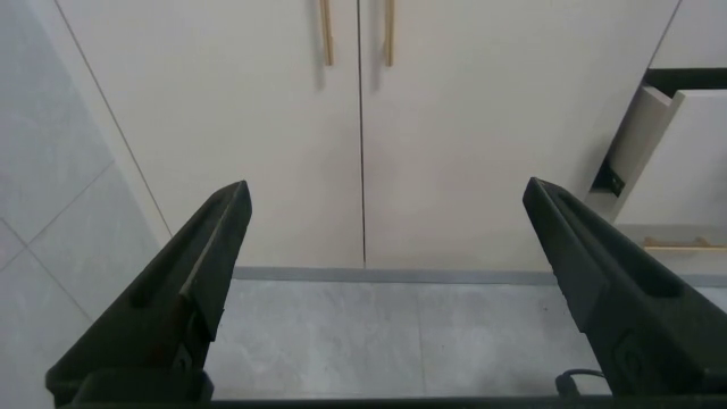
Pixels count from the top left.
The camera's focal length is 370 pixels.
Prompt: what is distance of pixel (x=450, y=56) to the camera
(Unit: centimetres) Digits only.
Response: 51.8

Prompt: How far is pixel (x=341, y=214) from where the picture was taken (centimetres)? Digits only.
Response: 71.6

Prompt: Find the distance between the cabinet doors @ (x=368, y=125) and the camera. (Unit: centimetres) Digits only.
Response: 59.1

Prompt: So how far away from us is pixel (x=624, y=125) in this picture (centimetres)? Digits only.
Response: 59.5

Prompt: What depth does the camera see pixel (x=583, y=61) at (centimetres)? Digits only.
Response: 51.8

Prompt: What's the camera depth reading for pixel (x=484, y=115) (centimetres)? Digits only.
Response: 57.6

